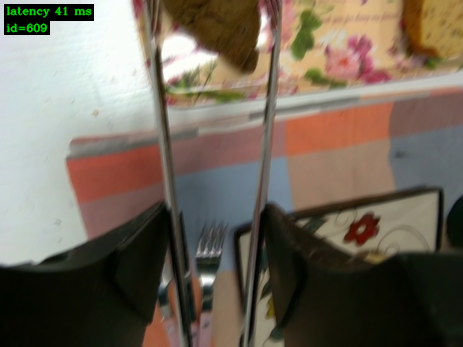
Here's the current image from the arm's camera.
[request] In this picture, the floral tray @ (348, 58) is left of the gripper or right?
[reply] right
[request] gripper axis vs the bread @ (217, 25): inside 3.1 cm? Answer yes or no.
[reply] no
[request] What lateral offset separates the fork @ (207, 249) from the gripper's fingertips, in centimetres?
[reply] left: 1.1 cm
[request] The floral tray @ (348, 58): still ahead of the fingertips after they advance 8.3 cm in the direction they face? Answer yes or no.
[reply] yes
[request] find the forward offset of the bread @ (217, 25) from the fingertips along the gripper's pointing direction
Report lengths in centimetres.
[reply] 11.0 cm
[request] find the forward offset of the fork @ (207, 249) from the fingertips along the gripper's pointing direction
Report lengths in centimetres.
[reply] 3.1 cm
